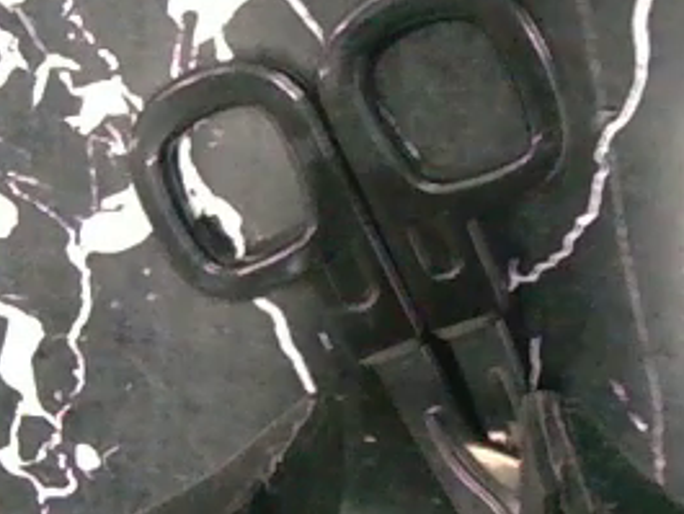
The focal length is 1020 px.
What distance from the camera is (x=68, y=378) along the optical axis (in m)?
0.168

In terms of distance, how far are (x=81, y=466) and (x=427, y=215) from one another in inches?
2.98

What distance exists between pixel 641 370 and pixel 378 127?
0.169ft

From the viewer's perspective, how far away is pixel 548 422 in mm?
122

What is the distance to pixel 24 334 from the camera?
167 mm

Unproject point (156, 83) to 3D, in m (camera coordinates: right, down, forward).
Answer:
(-0.025, -0.024, 0.147)

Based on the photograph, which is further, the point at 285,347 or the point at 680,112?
the point at 285,347

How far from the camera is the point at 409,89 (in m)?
0.138

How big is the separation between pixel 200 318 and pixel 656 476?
0.242 feet

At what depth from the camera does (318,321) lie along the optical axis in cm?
15.4

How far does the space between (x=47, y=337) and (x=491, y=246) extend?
7.2 cm

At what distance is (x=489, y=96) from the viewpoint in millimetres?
135

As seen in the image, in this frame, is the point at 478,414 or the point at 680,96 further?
the point at 478,414

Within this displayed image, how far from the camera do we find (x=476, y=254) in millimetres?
142

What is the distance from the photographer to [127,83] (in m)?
0.148

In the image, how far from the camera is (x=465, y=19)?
0.133m

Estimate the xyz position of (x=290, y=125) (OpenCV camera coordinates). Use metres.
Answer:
(-0.007, -0.018, 0.142)

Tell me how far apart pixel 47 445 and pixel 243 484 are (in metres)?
0.080

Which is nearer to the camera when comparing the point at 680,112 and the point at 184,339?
the point at 680,112

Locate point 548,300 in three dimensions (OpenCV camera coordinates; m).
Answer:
(0.030, 0.006, 0.143)
